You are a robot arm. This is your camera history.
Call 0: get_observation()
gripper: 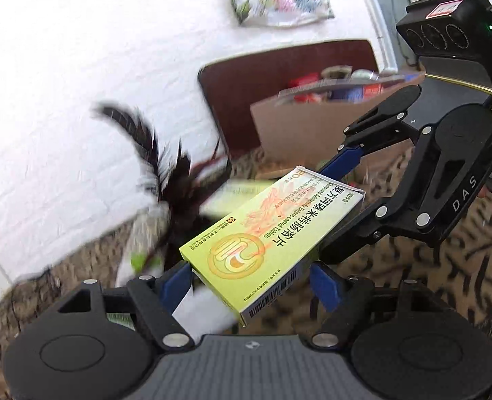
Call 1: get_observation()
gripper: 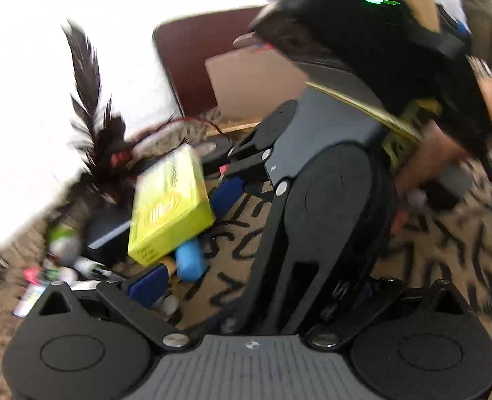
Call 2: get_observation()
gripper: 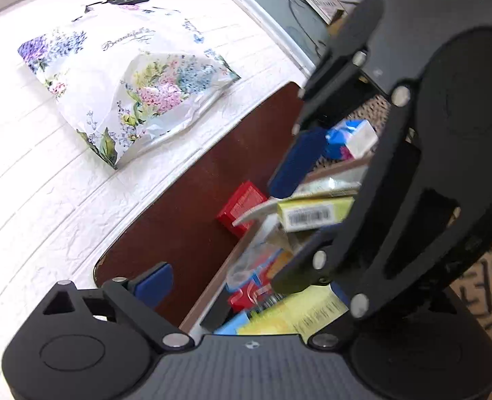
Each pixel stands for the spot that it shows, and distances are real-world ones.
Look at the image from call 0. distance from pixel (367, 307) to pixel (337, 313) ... 1.3 centimeters.
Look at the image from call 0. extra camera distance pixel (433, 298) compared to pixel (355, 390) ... 3.2 centimeters.
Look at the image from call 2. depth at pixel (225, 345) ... 5.9 centimeters.
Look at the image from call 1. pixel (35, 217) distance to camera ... 42.1 centimeters.
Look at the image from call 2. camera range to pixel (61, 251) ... 39.9 centimeters.
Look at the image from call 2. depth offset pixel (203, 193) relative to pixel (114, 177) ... 11.8 centimeters.
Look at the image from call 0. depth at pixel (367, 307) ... 7.6 centimeters.
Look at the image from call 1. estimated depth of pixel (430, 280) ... 13.6 centimeters.
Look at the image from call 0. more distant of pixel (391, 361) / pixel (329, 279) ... Pixel (329, 279).
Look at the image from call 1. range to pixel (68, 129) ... 44.0 centimeters.
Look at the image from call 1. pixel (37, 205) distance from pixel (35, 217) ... 2.9 centimeters.
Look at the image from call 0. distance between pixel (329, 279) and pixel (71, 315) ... 10.6 centimeters.
